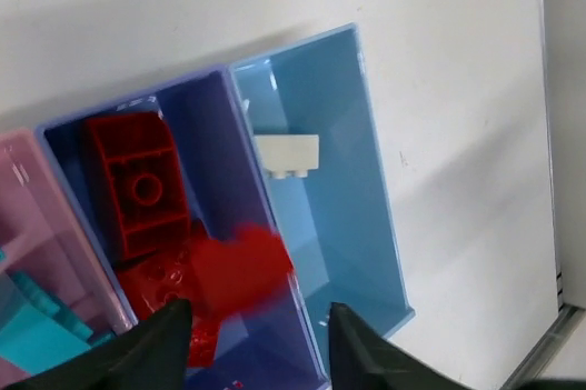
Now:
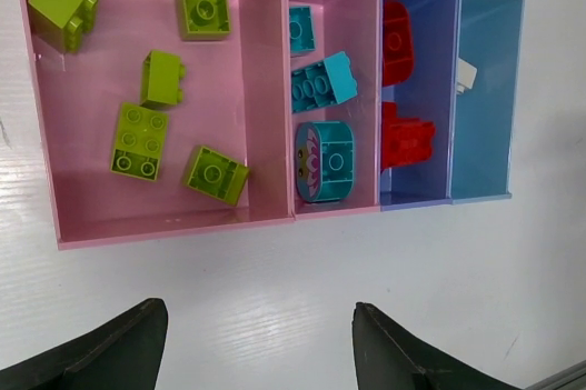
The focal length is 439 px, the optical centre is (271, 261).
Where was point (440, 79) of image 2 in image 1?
[254, 216]
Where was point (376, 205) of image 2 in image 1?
out of view
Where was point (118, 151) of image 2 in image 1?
out of view
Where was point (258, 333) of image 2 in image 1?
out of view
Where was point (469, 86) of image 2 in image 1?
[314, 164]
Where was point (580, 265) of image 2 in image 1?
[515, 255]
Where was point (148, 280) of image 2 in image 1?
out of view
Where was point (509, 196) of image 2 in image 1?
[412, 313]
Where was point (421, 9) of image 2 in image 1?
[186, 95]
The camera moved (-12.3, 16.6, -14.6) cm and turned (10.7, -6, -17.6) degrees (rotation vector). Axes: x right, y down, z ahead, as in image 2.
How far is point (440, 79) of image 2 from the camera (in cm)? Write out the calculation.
In image 1: (254, 216)
Lens distortion: small
Corrected for the turn = (254, 216) rotated by (-10.7, 6, 17.6) degrees = (301, 301)
Parallax in y = 301 - 79 = 222 px
Pixels from centre = 301 - 261 = 40 px
Depth = (focal length · move down - pixels from centre · move ahead) / parallax = (439 · 16.6 - 40 · (-14.6)) / 222 = (7287.4 - (-584)) / 222 = 7871.4 / 222 = 35.5 cm
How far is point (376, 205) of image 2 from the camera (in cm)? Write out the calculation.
In image 1: out of view, so can't triangulate
Depth by eye ≈ 33.1 cm
